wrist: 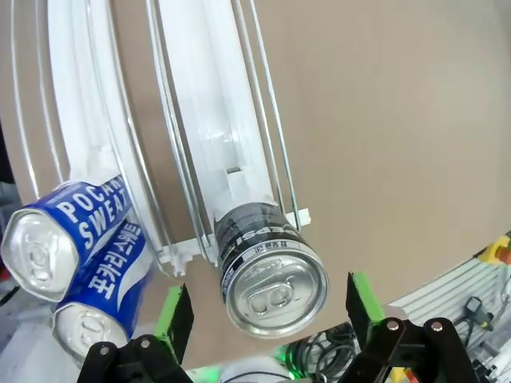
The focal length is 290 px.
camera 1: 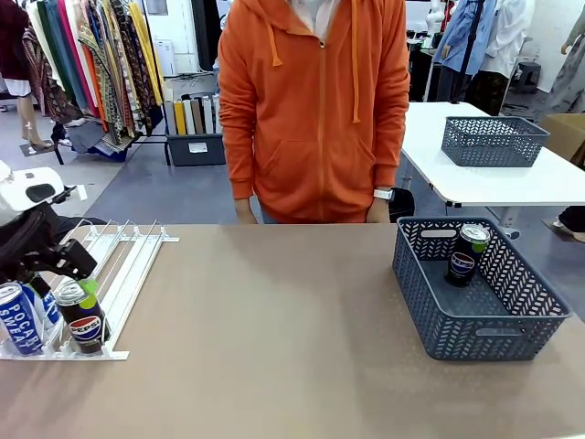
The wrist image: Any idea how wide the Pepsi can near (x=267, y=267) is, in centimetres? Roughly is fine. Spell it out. five centimetres
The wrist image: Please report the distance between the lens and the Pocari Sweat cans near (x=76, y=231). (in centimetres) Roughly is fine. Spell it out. thirteen centimetres
